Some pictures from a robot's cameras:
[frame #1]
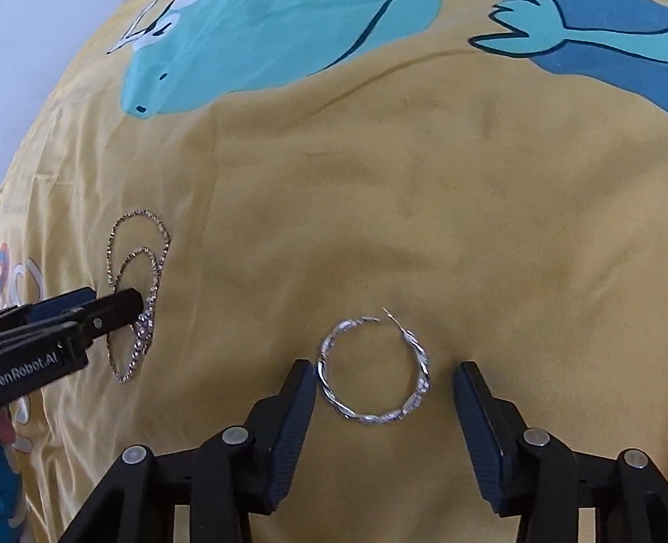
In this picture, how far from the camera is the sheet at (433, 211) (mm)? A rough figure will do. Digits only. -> 121
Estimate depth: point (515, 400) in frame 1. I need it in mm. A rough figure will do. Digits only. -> 96
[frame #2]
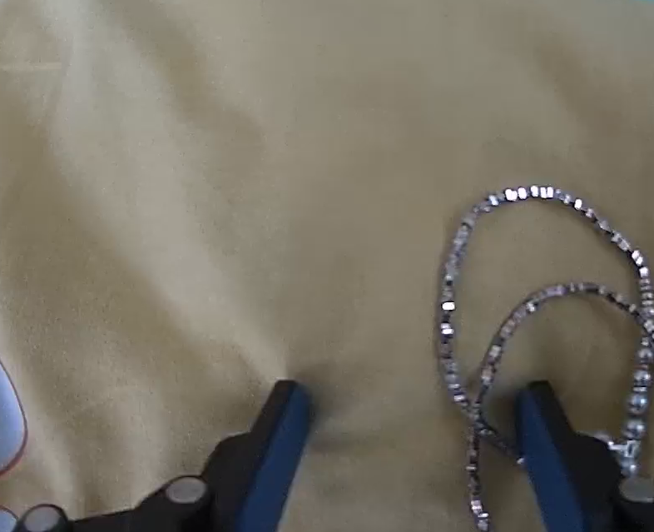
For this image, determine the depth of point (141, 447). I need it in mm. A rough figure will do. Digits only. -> 115
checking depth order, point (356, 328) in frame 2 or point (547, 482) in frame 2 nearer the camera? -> point (547, 482) in frame 2
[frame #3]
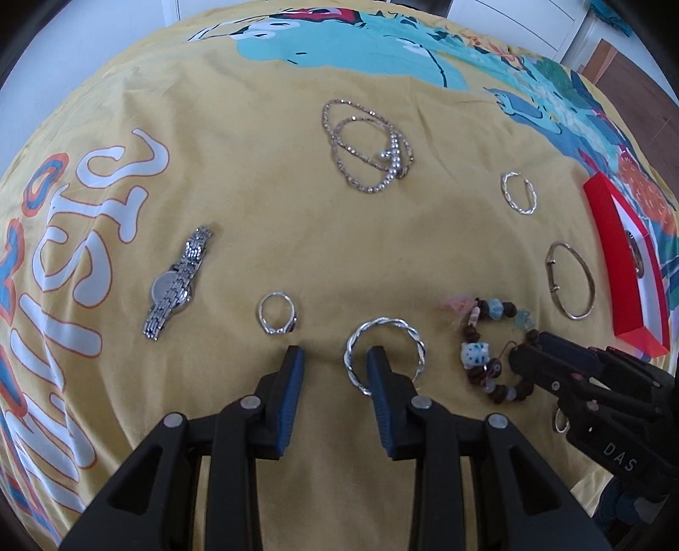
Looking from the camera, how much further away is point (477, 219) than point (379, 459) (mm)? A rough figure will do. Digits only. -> 54
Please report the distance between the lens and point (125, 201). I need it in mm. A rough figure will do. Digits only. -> 121
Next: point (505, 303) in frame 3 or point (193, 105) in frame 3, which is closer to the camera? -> point (505, 303) in frame 3
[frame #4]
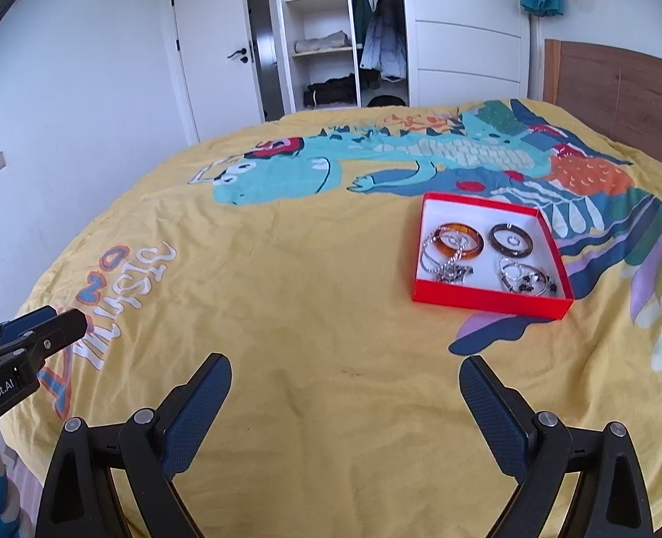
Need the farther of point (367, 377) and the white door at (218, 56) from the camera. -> white door at (218, 56)
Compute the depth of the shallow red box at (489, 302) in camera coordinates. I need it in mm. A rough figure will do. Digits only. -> 288
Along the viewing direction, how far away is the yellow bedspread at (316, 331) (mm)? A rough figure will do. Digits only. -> 316
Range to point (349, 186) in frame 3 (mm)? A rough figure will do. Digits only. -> 146
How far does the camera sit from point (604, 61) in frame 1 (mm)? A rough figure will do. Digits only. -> 109
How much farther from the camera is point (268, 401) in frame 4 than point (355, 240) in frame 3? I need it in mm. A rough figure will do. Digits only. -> 120
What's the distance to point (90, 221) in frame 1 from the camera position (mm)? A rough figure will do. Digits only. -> 210
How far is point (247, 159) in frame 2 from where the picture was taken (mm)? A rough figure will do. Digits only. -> 123
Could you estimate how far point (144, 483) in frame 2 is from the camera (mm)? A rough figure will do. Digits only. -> 114
